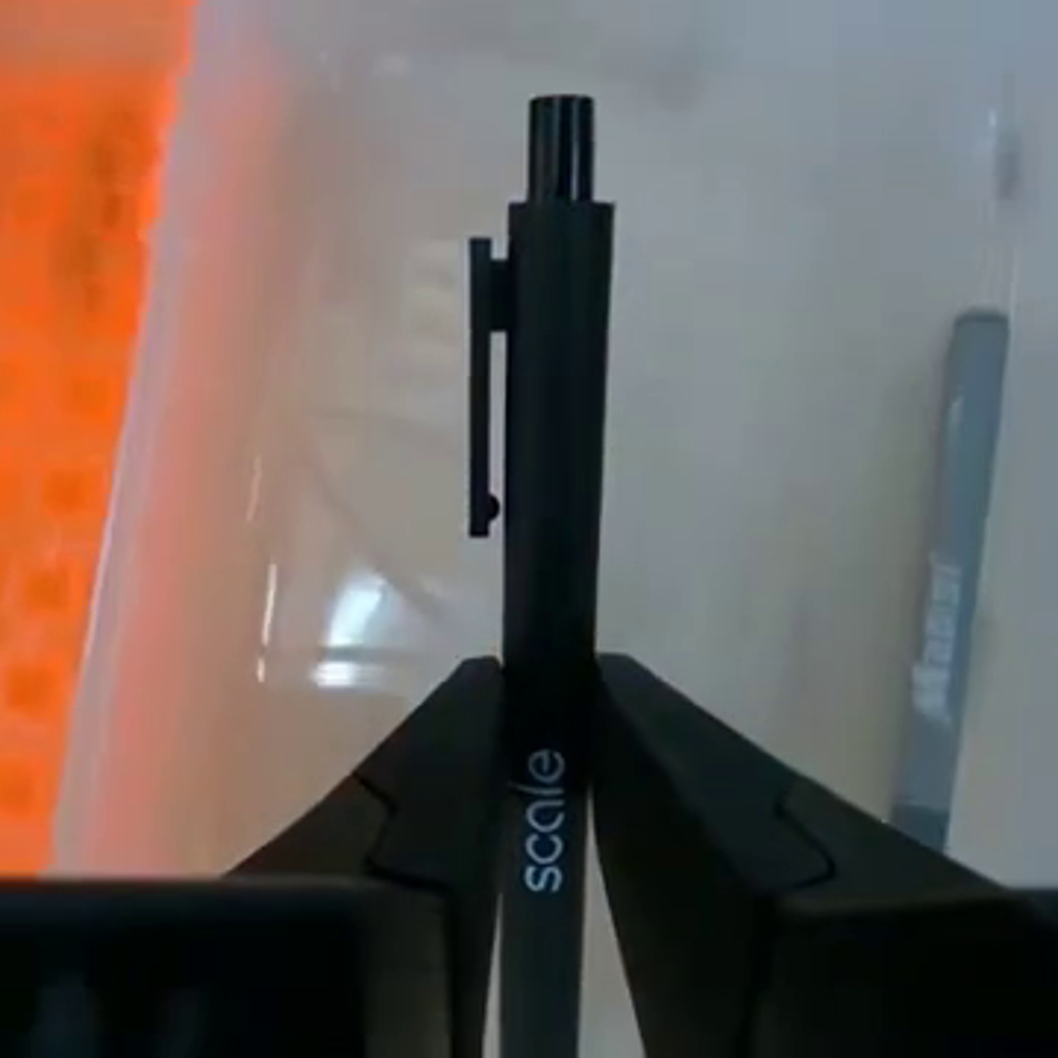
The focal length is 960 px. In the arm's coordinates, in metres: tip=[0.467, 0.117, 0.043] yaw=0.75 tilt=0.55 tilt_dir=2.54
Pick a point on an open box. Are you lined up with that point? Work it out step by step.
Open box: pixel (753, 442)
Where the gripper would land: (553, 707)
Offset right in the image ≈ 0.032 m
Offset up in the image ≈ 0.044 m
Image right, in the arm's axes = (cos(yaw), sin(yaw)) = (cos(0.75), sin(0.75)) = (0.732, 0.682)
Image up, in the arm's axes = (-sin(yaw), cos(yaw)) = (-0.682, 0.732)
Move = offset right · image right + offset up · image up = 0.032 · (0.732, 0.682) + 0.044 · (-0.682, 0.732) = (-0.007, 0.054) m
Target = tip + move = (0.467, 0.117) + (-0.007, 0.054) = (0.460, 0.171) m
Length of the move = √((-0.007)² + 0.054²) = 0.054 m
Lined up (within 0.02 m)? 0.054 ≥ 0.02, so no
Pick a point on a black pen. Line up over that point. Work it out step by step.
Black pen: pixel (548, 442)
Where the gripper would land: (553, 707)
Offset right in the image ≈ 0.001 m
Offset up in the image ≈ 0.025 m
Image right, in the arm's axes = (cos(yaw), sin(yaw)) = (cos(0.75), sin(0.75)) = (0.732, 0.682)
Image up, in the arm's axes = (-sin(yaw), cos(yaw)) = (-0.682, 0.732)
Move = offset right · image right + offset up · image up = 0.001 · (0.732, 0.682) + 0.025 · (-0.682, 0.732) = (-0.016, 0.019) m
Target = tip + move = (0.467, 0.117) + (-0.016, 0.019) = (0.451, 0.136) m
Length of the move = √((-0.016)² + 0.019²) = 0.025 m
Lined up already (within 0.02 m)? 0.025 ≥ 0.02, so no
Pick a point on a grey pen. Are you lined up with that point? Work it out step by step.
Grey pen: pixel (950, 559)
Where the gripper would land: (553, 707)
Offset right in the image ≈ 0.062 m
Offset up in the image ≈ 0.024 m
Image right, in the arm's axes = (cos(yaw), sin(yaw)) = (cos(0.75), sin(0.75)) = (0.732, 0.682)
Image up, in the arm's axes = (-sin(yaw), cos(yaw)) = (-0.682, 0.732)
Move = offset right · image right + offset up · image up = 0.062 · (0.732, 0.682) + 0.024 · (-0.682, 0.732) = (0.029, 0.060) m
Target = tip + move = (0.467, 0.117) + (0.029, 0.060) = (0.496, 0.177) m
Length of the move = √(0.029² + 0.060²) = 0.067 m
Lined up (within 0.02 m)? 0.067 ≥ 0.02, so no
